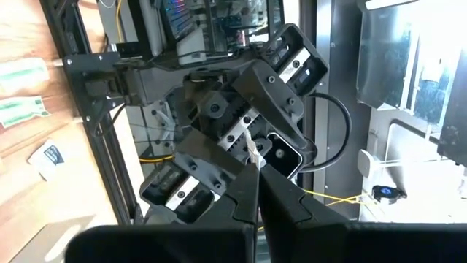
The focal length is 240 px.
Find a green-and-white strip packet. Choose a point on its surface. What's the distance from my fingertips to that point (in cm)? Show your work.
Where the fingertips would meet: pixel (261, 171), depth ≈ 10.9 cm
Green-and-white strip packet: pixel (20, 108), depth ≈ 33.4 cm
Ahead = object depth - fingertip depth = 33.4 - 10.9 = 22.5 cm
Right of the fingertips ≈ -32.3 cm
Down from the fingertips ≈ -5.2 cm
Distance = √(ahead² + right² + down²) = √(22.5² + (-32.3)² + (-5.2)²) = 39.7 cm
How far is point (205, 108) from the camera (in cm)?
19.3
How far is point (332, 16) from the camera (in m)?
2.878
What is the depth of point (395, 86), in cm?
242.4
